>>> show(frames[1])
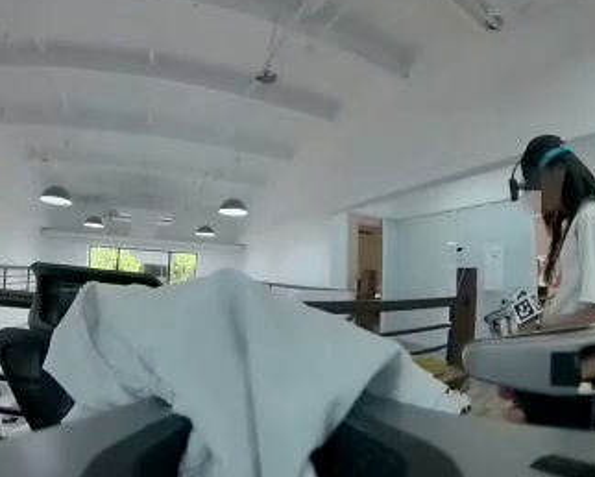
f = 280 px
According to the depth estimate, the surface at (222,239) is 7.0 m from the camera.
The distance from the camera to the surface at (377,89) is 3.6 m.
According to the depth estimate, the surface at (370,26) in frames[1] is 2.5 m from the camera.
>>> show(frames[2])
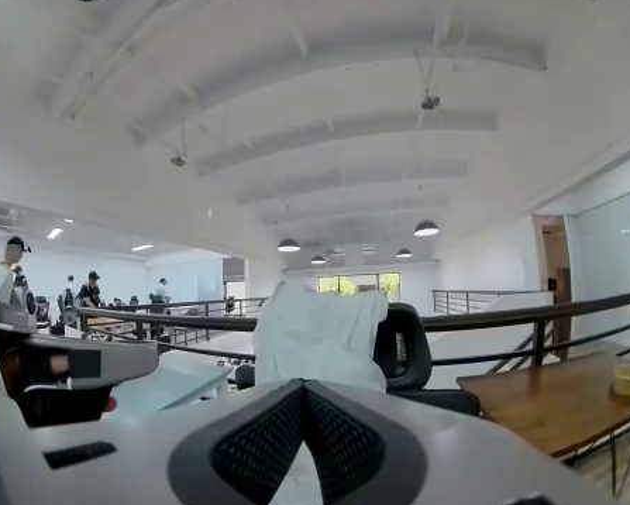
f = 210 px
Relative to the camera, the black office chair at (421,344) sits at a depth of 0.3 m.
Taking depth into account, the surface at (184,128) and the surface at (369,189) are 3.9 m apart.
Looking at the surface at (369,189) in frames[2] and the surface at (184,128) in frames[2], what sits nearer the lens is the surface at (184,128) in frames[2].
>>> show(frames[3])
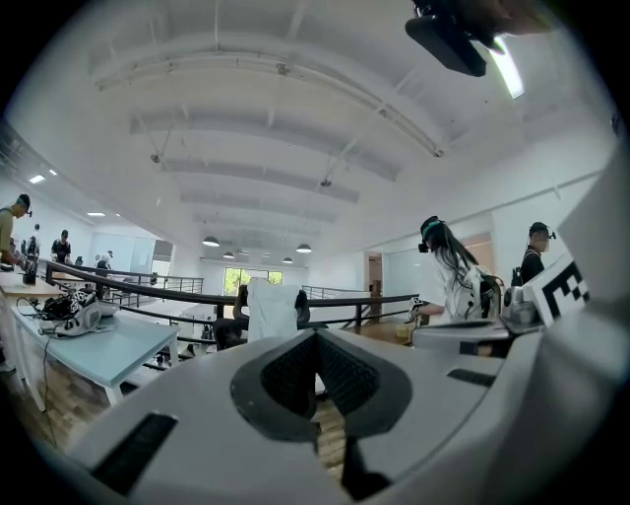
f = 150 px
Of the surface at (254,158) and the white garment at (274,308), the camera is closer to the white garment at (274,308).
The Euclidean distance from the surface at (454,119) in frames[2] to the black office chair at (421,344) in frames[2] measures 3.9 m.
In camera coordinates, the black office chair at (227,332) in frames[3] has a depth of 0.5 m.
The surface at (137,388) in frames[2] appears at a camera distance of 0.7 m.
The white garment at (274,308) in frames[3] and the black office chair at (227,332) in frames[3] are 0.3 m apart.
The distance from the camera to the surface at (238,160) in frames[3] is 2.9 m.
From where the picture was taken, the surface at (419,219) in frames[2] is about 5.7 m away.
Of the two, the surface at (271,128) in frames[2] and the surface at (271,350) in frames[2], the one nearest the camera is the surface at (271,350) in frames[2].
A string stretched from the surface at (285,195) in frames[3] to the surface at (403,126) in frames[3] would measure 3.4 m.
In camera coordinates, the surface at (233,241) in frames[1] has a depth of 7.0 m.
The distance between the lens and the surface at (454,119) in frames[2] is 2.8 m.
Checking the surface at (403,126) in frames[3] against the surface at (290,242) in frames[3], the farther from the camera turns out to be the surface at (290,242) in frames[3].
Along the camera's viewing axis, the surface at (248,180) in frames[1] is 6.1 m out.
